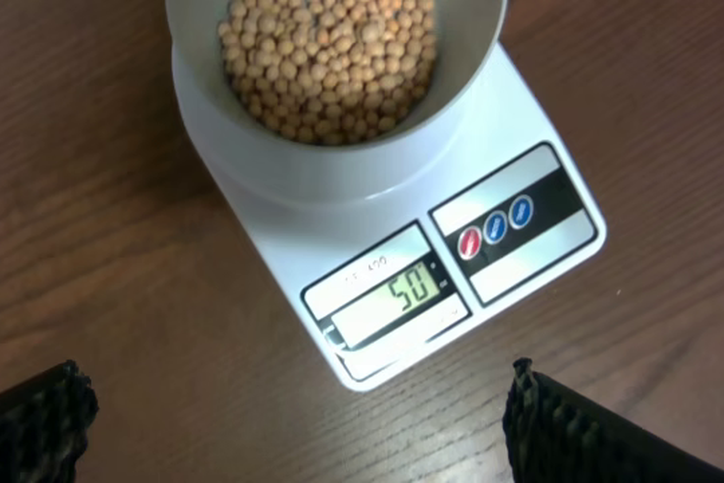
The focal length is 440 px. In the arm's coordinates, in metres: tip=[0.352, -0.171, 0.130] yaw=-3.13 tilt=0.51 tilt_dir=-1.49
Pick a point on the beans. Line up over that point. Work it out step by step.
Beans: pixel (326, 67)
Where the gripper would land: (310, 325)
Gap right in the image ≈ 0.007 m
Gap up in the image ≈ 0.109 m
Image right, in the arm's axes = (cos(yaw), sin(yaw)) = (cos(-3.13), sin(-3.13)) = (-1.000, -0.012)
Image up, in the arm's axes = (-sin(yaw), cos(yaw)) = (0.012, -1.000)
Move = gap right × image right + gap up × image up = 0.007 × (-1.000, -0.012) + 0.109 × (0.012, -1.000) = (-0.006, -0.109) m
New position = tip + move = (0.352, -0.171) + (-0.006, -0.109) = (0.346, -0.280) m
Length of the move = √((-0.006)² + (-0.109)²) = 0.109 m
Already lined up (within 0.02 m)? 0.109 ≥ 0.02, so no
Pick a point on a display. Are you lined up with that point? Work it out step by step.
Display: pixel (409, 290)
Where the gripper would land: (310, 325)
Gap right in the image ≈ 0.048 m
Gap up in the image ≈ 0.016 m
Image right, in the arm's axes = (cos(yaw), sin(yaw)) = (cos(-3.13), sin(-3.13)) = (-1.000, -0.012)
Image up, in the arm's axes = (-sin(yaw), cos(yaw)) = (0.012, -1.000)
Move = gap right × image right + gap up × image up = 0.048 × (-1.000, -0.012) + 0.016 × (0.012, -1.000) = (-0.048, -0.017) m
New position = tip + move = (0.352, -0.171) + (-0.048, -0.017) = (0.304, -0.188) m
Length of the move = √((-0.048)² + (-0.017)²) = 0.051 m
Lined up (within 0.02 m)? 0.051 ≥ 0.02, so no
